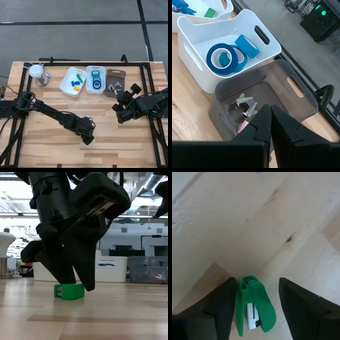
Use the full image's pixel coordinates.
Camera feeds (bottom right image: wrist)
- planar end effector move to the small green stapler @ (254, 309): 0.3 cm left; 1.1 cm down
- the small green stapler @ (254, 309) camera depth: 10.0 cm
